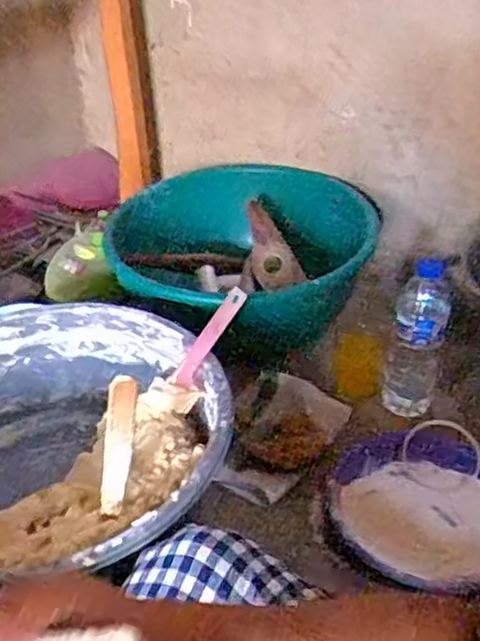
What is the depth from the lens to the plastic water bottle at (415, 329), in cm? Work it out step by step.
Edge pixels: (433, 257), (400, 417)
Physical size parallel to the image plane ≈ 21.7 cm
Size in the image = √((433 − 400)² + (417 − 257)²) = 163 px
Focal length ≈ 680 px
Distance = focal length × physical size ÷ size in the image = 680 × 21.7 ÷ 163 = 90.5 cm
